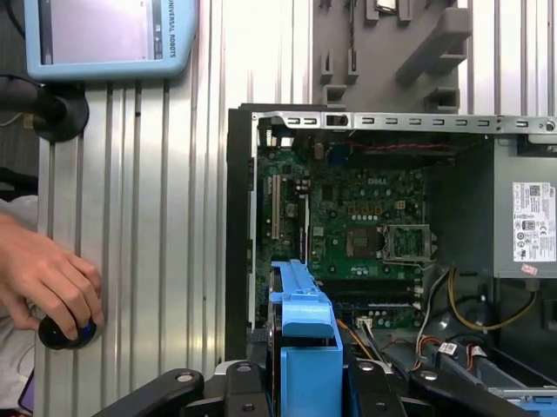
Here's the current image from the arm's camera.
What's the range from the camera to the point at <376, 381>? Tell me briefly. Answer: Looks like 10.5cm.
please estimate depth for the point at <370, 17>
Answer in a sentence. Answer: That's 48.0cm.
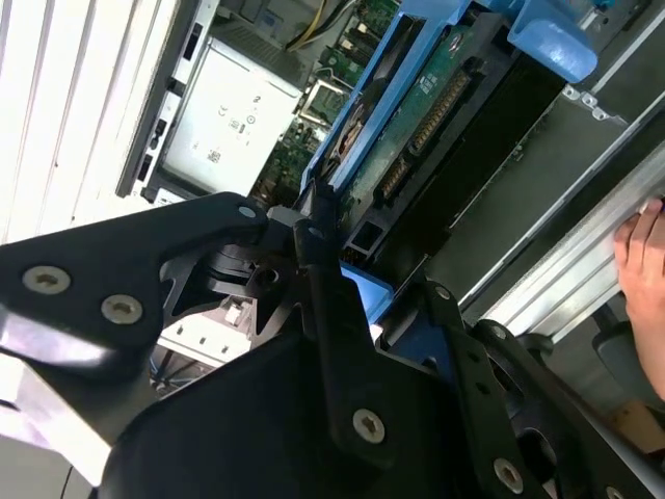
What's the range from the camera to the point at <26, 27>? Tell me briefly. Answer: Looks like 44.5cm.
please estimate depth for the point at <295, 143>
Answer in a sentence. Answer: That's 48.6cm.
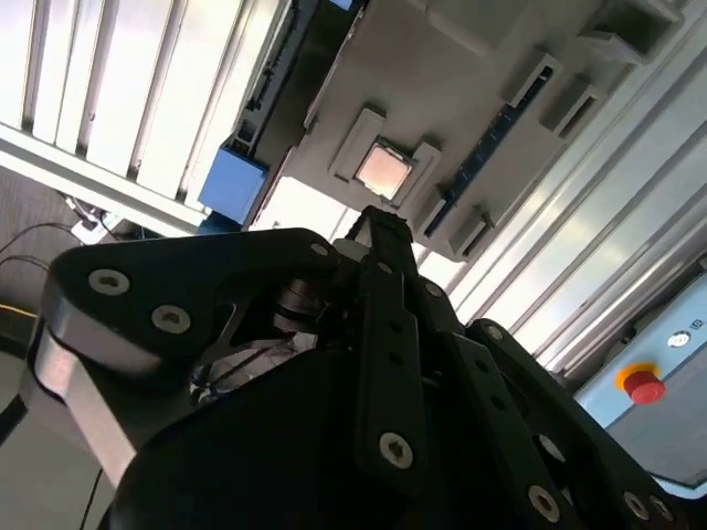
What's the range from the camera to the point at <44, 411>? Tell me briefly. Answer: Looks like 8.2cm.
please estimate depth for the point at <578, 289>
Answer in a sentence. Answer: That's 39.0cm.
